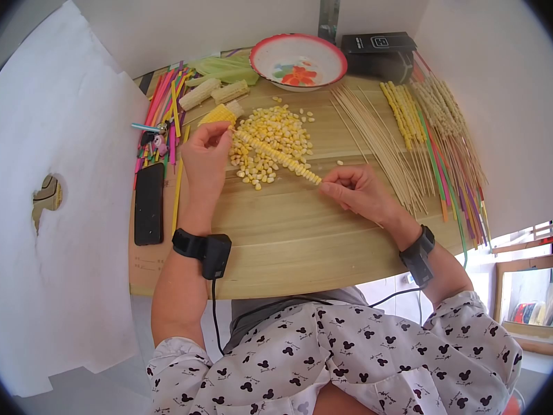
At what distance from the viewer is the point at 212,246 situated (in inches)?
11.09

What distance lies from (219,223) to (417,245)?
0.317 metres

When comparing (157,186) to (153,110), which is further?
(153,110)

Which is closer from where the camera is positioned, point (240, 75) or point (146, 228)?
point (146, 228)

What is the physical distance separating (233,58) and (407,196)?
1.656 feet

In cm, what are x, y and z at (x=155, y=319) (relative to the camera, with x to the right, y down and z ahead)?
(-19.4, 18.2, 26.5)

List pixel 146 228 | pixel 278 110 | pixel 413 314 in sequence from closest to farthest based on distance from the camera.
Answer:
pixel 146 228
pixel 278 110
pixel 413 314

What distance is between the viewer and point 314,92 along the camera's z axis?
0.411m

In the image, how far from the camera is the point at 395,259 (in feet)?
1.063

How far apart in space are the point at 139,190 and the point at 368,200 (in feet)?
1.373

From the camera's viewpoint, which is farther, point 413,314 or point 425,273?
point 413,314

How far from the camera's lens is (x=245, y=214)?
356 mm

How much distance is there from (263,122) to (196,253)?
0.261 meters

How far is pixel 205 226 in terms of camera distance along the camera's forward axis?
11.93 inches

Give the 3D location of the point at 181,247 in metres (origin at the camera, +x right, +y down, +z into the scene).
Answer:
(-0.138, 0.058, 0.282)

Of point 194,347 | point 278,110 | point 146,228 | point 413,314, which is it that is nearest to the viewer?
point 194,347

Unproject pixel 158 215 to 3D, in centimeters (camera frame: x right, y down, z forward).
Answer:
(-21.7, 1.5, 34.8)

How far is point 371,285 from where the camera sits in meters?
0.984

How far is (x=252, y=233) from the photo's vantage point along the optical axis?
34.8 centimetres

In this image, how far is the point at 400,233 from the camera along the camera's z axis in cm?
27.9

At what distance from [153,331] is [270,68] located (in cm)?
58.3

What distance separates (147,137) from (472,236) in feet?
2.397

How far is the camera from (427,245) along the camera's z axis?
10.48 inches
